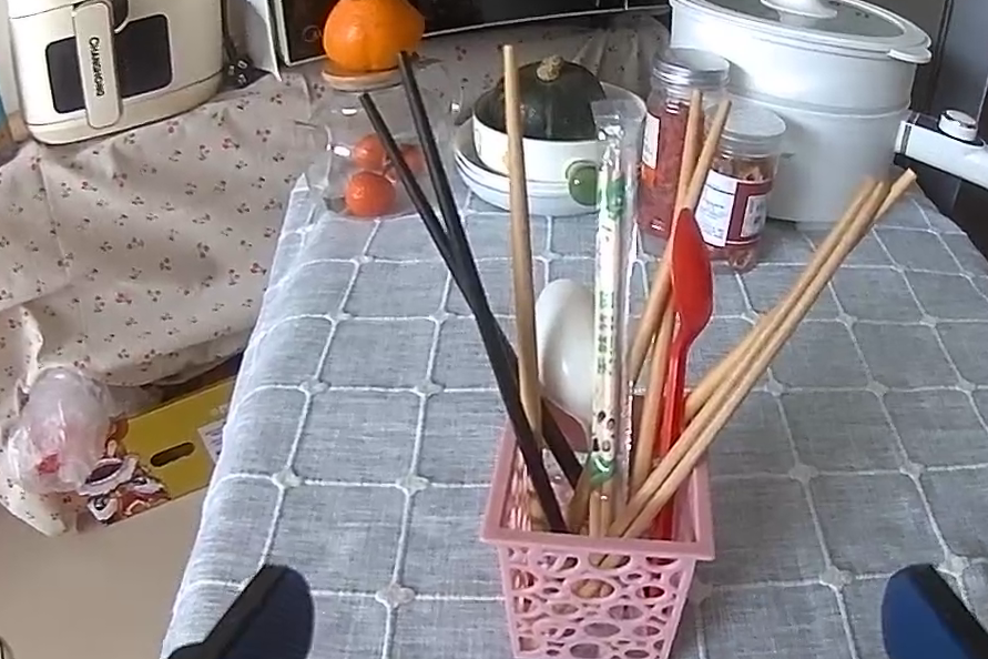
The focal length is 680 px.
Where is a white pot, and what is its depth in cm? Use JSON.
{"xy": [824, 59], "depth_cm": 44.0}
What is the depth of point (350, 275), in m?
0.476
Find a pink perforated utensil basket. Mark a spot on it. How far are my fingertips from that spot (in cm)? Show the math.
Where the fingertips would meet: pixel (593, 558), depth ≈ 13.1 cm
Pink perforated utensil basket: pixel (583, 600), depth ≈ 24.2 cm
Forward = object depth − fingertip depth = 24.2 − 13.1 = 11.1 cm
Right of the fingertips ≈ -0.4 cm
Down from the fingertips ≈ 4.6 cm
Straight-line distance = √(forward² + right² + down²) = √(11.1² + (-0.4)² + 4.6²) = 12.0 cm
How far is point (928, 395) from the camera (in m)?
0.414
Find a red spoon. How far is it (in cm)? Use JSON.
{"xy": [689, 260], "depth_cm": 23.3}
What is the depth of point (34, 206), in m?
0.467
